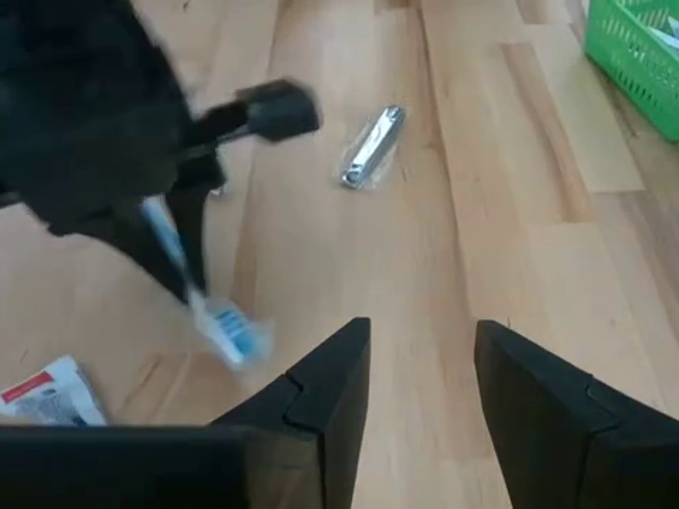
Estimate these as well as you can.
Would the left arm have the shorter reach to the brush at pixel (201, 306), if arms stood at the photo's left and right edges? yes
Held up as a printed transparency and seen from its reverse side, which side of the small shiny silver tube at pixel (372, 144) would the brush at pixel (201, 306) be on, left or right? right
